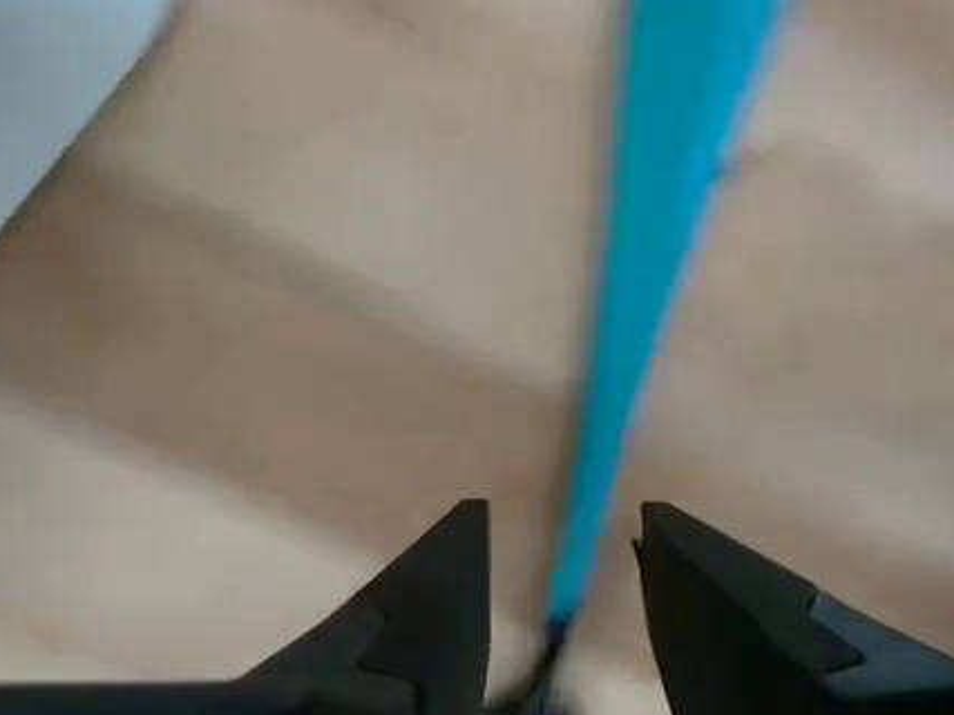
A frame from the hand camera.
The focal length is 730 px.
Estimate how far the blue-handled utensil located at [673, 267] sits to the left or right of the gripper tips. Use inches.

right: 0.5 inches

In the hand cam, gripper up or down to aim squarely at the blue-handled utensil located at [673, 267]?
(A) up (B) down

(A)

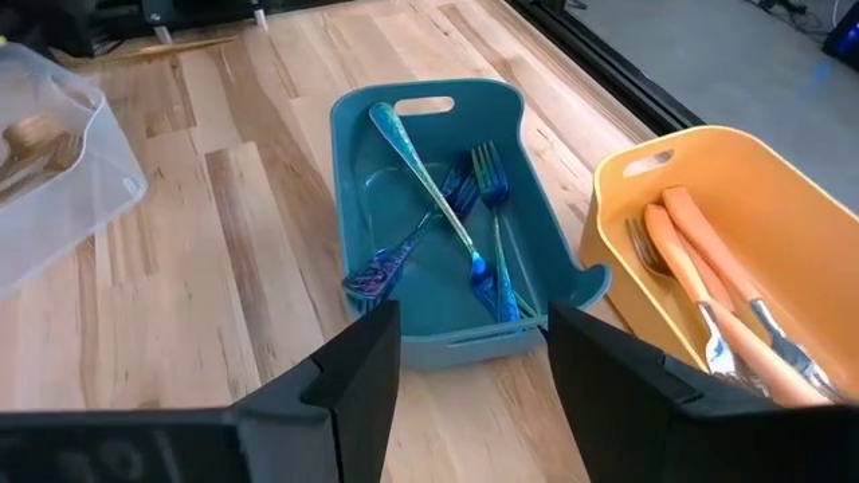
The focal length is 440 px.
Estimate how far the blue bin located at [352, 145] sits to the left or right of the gripper tips.
(A) right: 3.0 inches (B) left: 3.0 inches

(B)

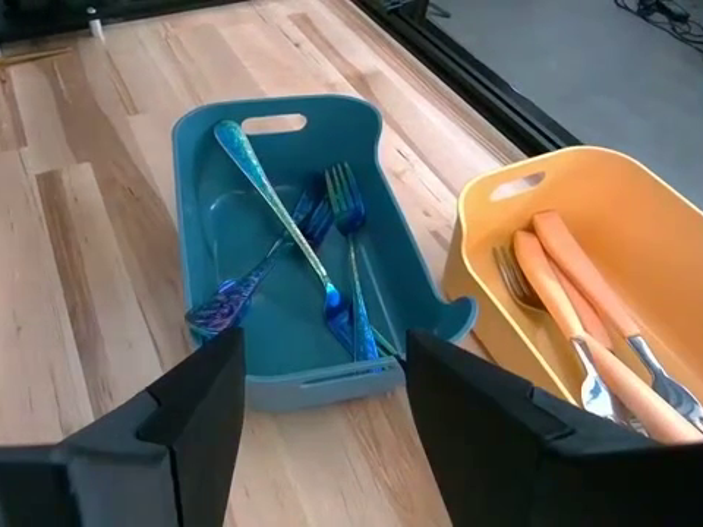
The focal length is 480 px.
Estimate how far the orange bin located at [665, 264] sits to the left or right of the gripper tips.
(A) left: 9.2 inches (B) right: 9.2 inches

(B)

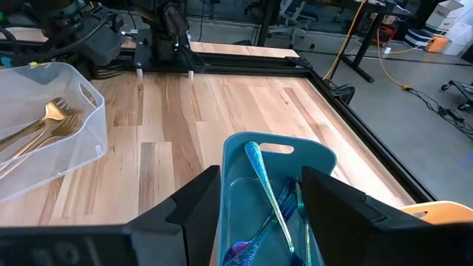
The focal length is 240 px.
Estimate how far the blue bin located at [318, 159] sits to the left or right of the gripper tips.
(A) left: 3.5 inches (B) right: 3.5 inches

(B)

